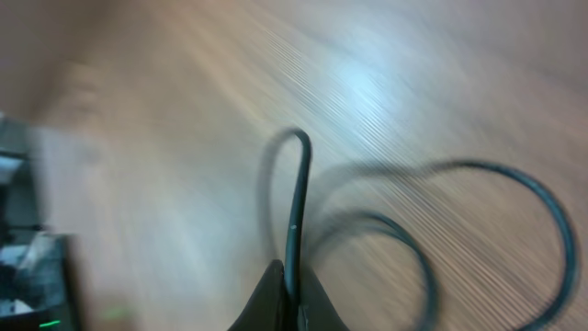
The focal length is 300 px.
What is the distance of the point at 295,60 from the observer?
0.879ft

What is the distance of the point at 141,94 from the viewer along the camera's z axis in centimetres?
41.1

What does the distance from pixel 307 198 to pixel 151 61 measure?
1.073 ft

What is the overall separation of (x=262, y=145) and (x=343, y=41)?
11.1 centimetres

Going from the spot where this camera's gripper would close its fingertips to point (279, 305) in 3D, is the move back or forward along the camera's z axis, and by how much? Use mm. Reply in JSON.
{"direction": "back", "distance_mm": 29}

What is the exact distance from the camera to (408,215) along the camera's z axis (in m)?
0.19

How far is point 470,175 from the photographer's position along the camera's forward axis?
6.88 inches

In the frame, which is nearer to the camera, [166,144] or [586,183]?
[586,183]

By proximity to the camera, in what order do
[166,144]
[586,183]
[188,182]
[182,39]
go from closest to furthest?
[586,183]
[188,182]
[166,144]
[182,39]

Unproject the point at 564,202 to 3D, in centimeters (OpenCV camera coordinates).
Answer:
(13.9, 1.9, 14.9)

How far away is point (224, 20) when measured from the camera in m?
0.34

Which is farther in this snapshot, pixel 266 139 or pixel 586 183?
pixel 266 139

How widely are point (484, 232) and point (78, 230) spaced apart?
0.51 m

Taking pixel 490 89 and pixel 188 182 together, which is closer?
pixel 490 89

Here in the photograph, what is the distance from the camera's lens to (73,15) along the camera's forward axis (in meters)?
0.61

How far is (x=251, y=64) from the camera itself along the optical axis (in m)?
0.30

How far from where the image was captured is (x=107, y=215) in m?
0.40

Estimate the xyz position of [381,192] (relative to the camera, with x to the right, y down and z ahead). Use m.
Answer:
(0.061, 0.019, 0.201)

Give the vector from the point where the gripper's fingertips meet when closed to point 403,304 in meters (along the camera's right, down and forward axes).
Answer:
(0.069, 0.050, 0.086)

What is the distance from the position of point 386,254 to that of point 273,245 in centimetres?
9.0

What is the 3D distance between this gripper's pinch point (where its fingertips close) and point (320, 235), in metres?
0.13

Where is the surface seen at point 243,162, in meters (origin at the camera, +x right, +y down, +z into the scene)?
(-0.045, -0.002, 0.278)

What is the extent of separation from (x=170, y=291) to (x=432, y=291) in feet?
0.80

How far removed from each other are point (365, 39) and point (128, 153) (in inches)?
13.16

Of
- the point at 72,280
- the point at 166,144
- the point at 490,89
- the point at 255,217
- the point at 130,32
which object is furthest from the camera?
the point at 130,32

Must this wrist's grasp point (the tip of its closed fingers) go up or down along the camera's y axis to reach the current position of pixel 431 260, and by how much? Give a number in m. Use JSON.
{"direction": "down", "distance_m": 0.022}

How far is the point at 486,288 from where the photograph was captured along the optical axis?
0.525 ft
